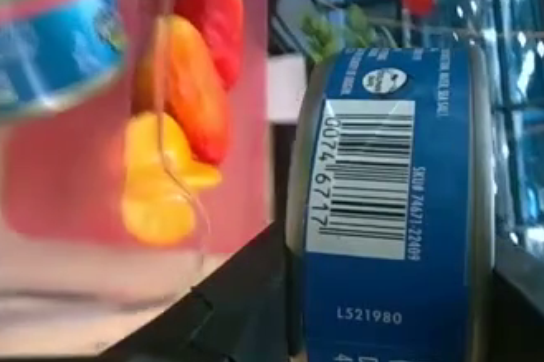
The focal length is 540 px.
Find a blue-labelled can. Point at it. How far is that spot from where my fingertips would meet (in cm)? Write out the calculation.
Where the fingertips would meet: at (375, 246), depth ≈ 11.0 cm
Blue-labelled can: at (391, 220), depth ≈ 8.4 cm
Forward = object depth − fingertip depth = 8.4 − 11.0 = -2.6 cm
Right of the fingertips ≈ 0.0 cm
Down from the fingertips ≈ -0.8 cm
Total distance = √(forward² + right² + down²) = √((-2.6)² + 0.0² + (-0.8)²) = 2.7 cm
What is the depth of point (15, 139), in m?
0.254
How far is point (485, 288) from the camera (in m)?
0.081
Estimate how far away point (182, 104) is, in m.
0.331
